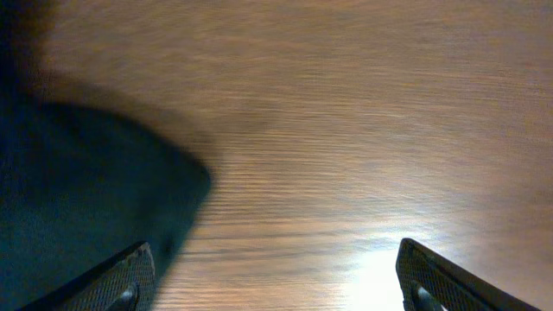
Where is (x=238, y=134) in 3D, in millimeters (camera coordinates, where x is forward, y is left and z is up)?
(152, 21, 12)

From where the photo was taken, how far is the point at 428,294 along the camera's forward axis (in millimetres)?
79

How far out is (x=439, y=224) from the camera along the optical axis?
0.558ft

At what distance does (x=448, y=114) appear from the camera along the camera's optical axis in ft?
0.551

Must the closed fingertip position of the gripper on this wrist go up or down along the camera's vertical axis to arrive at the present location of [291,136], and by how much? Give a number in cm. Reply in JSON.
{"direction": "up", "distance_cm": 4.4}

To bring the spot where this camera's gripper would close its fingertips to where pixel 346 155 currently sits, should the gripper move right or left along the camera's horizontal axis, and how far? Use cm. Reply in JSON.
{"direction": "right", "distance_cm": 4.0}

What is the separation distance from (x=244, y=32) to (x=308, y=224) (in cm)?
11.1

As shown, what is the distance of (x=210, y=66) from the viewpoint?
148 millimetres

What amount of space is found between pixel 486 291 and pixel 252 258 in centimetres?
11.6

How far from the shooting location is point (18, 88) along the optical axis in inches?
5.38

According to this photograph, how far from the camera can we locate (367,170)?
6.40 inches

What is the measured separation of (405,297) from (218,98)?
12.2 centimetres

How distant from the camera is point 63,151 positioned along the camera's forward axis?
14.0 centimetres

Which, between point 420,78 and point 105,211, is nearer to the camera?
point 105,211

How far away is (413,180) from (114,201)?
16.7cm

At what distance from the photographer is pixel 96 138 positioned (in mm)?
142

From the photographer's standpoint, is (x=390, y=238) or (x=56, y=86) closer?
(x=56, y=86)

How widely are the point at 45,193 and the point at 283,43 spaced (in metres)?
0.145

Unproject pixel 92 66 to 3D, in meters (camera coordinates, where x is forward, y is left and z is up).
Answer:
(0.141, 0.094, 0.045)

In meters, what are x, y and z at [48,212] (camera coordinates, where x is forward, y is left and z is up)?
(0.140, 0.116, -0.029)

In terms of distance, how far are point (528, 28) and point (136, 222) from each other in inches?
10.11

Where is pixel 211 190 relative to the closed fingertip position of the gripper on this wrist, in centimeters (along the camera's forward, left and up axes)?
(5.6, 3.5, 1.5)

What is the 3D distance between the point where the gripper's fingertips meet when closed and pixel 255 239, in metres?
0.063

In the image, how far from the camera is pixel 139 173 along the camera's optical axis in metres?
0.145

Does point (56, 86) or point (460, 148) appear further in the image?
point (460, 148)
